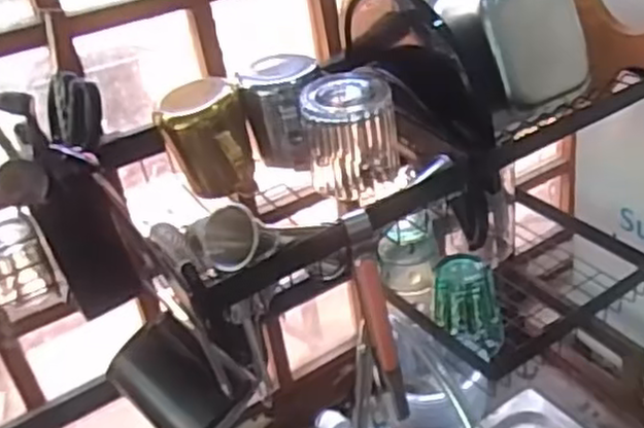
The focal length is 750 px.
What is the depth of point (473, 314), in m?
0.795
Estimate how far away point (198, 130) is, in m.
0.651
